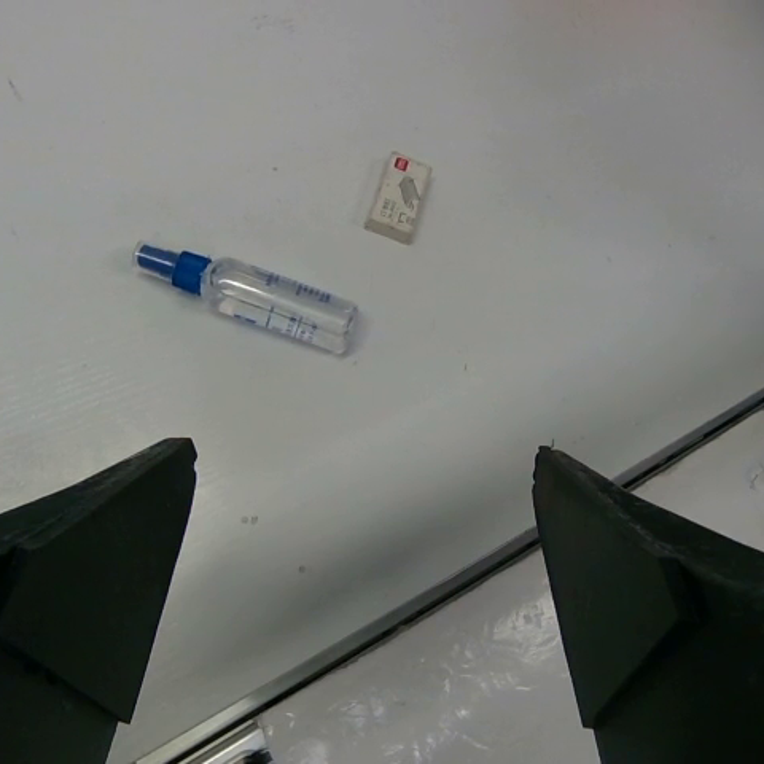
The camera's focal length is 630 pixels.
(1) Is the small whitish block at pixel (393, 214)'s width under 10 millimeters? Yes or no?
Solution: no
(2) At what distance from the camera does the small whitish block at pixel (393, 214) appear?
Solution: about 39.9 centimeters
